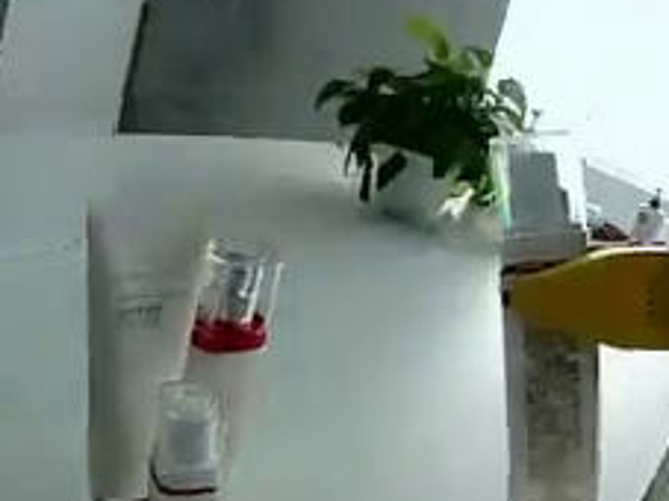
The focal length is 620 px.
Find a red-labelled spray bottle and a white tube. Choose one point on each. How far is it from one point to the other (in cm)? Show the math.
Red-labelled spray bottle: pixel (240, 272), depth ≈ 29.5 cm
White tube: pixel (142, 260), depth ≈ 25.1 cm
Difference across the image ≈ 3.6 cm
Depth difference = 29.5 − 25.1 = 4.4 cm
Straight-line distance = √(difference across the image² + depth difference²) = √(3.6² + 4.4²) = 5.7 cm
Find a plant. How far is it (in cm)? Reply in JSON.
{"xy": [443, 113], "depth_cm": 98.0}
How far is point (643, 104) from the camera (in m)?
2.050
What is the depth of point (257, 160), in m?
1.266
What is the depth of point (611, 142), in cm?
217.3
